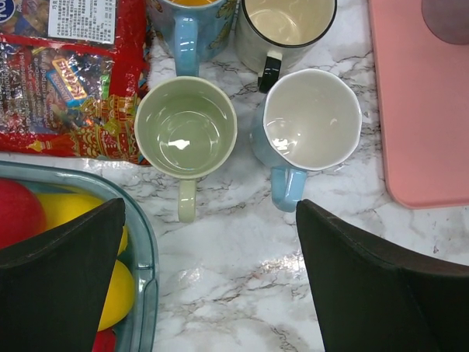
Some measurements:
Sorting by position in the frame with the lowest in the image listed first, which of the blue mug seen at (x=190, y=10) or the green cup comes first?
the green cup
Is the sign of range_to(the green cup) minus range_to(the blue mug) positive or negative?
positive
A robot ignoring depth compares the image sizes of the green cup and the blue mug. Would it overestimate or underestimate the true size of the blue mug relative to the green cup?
overestimate
